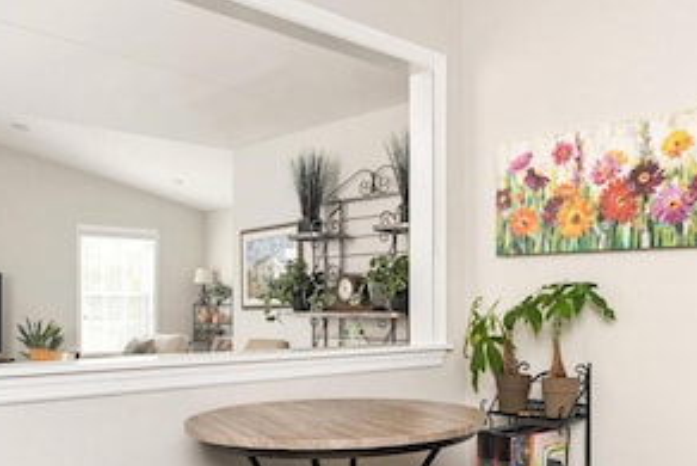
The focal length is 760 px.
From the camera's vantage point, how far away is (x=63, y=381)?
1869mm

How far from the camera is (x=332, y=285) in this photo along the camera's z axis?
5.24 meters

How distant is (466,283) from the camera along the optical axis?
9.66 ft

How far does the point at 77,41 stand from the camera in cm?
462

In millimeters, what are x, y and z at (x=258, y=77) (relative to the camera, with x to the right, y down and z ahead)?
(-533, -945, 4915)

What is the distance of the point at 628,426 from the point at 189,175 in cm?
660

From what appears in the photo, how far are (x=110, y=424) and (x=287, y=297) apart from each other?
353cm

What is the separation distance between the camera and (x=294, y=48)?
4376 mm

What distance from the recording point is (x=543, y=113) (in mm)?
2747

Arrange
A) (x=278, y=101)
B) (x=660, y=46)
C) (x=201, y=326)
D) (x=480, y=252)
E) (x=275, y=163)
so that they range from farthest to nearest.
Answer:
(x=201, y=326) > (x=275, y=163) > (x=278, y=101) > (x=480, y=252) > (x=660, y=46)

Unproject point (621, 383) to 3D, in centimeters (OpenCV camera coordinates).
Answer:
(93, 51, 244)

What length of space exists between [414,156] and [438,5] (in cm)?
57

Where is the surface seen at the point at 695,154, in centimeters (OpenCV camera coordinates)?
(108, -24, 228)

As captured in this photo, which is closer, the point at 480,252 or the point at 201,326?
the point at 480,252

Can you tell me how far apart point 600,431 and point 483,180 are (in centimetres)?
105

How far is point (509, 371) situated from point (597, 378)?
1.00ft

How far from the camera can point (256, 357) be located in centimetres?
227

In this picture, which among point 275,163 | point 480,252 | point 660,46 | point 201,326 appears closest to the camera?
point 660,46

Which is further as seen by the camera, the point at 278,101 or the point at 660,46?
the point at 278,101

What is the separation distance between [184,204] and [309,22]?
751cm

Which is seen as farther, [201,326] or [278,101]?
[201,326]

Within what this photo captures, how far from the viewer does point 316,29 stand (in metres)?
2.53

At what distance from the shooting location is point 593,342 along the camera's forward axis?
2538mm
